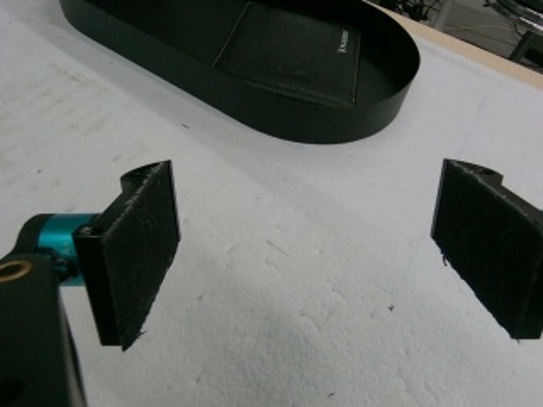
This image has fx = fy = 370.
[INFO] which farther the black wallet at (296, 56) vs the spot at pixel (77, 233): The black wallet at (296, 56)
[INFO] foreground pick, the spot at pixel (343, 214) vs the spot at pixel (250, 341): The spot at pixel (250, 341)
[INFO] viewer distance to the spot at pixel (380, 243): 192 mm
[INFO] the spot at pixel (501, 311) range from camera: 86 mm
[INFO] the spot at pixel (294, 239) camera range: 186 mm
